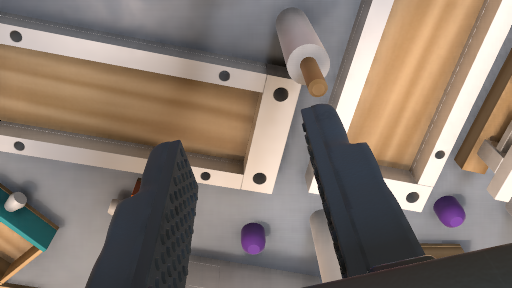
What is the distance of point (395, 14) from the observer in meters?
0.280

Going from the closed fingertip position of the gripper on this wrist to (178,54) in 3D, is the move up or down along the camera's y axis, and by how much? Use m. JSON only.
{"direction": "up", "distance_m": 0.055}

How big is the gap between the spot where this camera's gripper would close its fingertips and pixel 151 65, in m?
0.141

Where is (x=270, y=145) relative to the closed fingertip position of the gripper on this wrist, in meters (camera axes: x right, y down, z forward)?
(0.012, -0.001, 0.147)

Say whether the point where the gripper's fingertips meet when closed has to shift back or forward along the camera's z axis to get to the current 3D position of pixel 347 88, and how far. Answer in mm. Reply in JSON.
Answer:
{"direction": "forward", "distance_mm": 130}

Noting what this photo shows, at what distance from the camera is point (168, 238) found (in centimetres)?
11.3

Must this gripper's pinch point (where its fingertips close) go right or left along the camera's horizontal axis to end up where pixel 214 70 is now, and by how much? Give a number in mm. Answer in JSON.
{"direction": "left", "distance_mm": 22}

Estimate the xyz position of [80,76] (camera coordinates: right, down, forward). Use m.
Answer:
(-0.111, -0.043, 0.292)

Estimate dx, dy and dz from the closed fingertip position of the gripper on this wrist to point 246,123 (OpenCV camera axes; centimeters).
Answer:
(-0.4, -1.6, 15.9)

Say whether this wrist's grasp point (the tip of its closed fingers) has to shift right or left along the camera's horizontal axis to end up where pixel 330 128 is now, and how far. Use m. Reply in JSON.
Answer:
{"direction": "right", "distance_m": 0.024}

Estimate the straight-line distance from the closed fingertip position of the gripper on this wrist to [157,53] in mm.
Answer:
139

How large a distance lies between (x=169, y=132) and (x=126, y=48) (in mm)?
68

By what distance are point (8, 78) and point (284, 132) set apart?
178mm

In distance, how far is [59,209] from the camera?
1.131ft

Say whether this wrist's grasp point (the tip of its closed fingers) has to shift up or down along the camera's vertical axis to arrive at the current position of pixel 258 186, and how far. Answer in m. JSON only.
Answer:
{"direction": "down", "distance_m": 0.027}

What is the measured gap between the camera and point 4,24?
0.258 metres

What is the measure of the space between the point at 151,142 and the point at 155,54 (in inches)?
2.79

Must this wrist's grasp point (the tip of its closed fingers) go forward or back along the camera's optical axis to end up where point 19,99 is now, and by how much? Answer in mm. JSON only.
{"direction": "forward", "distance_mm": 146}

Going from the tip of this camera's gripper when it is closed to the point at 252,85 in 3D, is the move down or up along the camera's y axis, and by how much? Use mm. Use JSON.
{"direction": "up", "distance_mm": 37}

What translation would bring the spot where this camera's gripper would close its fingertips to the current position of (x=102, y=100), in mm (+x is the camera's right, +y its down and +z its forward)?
(-97, -30, 148)
